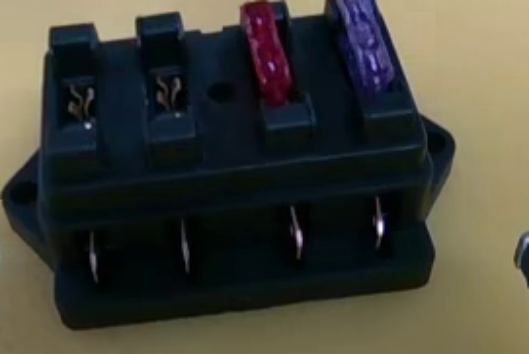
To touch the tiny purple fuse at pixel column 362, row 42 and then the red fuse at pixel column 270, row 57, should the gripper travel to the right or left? left
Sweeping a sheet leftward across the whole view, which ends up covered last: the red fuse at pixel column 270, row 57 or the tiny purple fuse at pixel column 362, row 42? the red fuse
